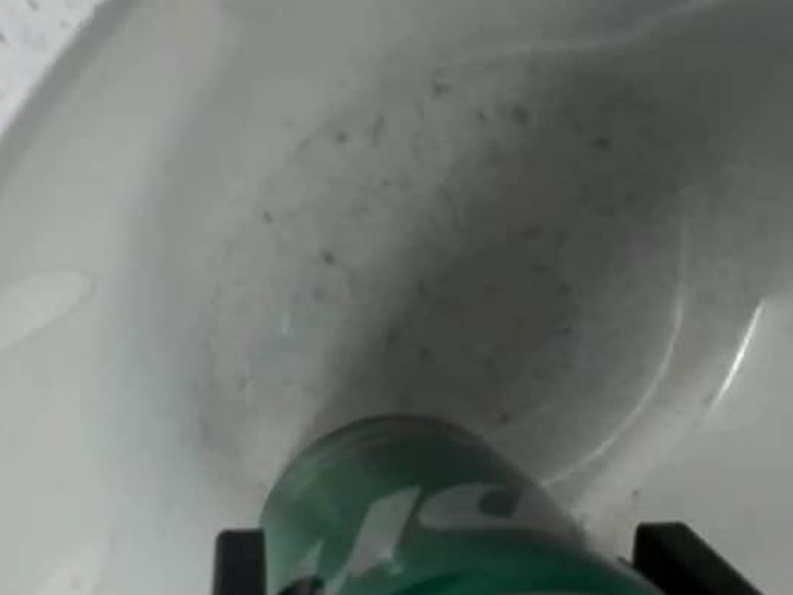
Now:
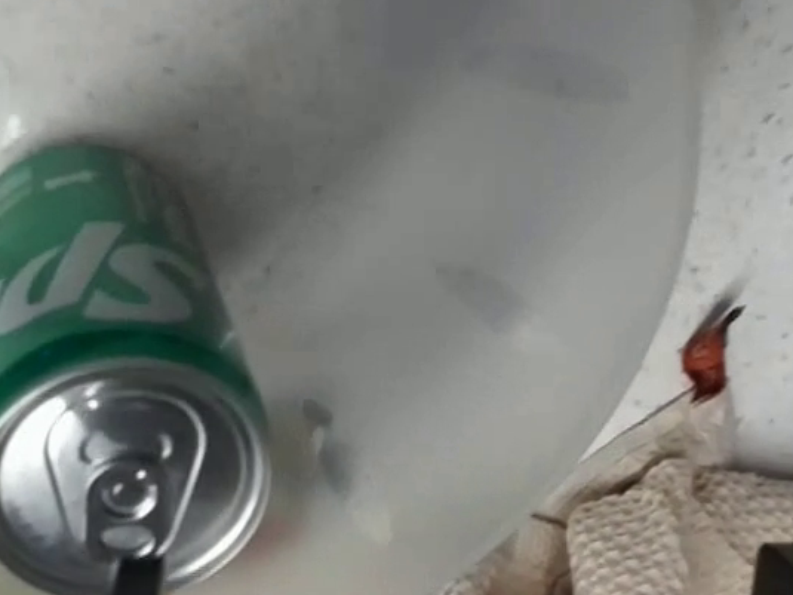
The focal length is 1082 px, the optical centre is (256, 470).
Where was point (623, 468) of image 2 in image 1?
out of view
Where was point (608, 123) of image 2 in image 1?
out of view
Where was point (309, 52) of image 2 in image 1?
[713, 235]
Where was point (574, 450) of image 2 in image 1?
out of view
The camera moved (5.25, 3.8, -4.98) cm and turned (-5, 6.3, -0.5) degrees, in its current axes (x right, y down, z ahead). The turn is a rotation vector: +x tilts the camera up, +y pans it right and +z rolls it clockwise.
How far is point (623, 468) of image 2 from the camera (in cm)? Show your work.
In image 1: out of view, so can't triangulate
Depth ≈ 34.6 cm
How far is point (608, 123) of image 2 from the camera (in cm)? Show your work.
In image 1: out of view, so can't triangulate
Depth ≈ 28.9 cm
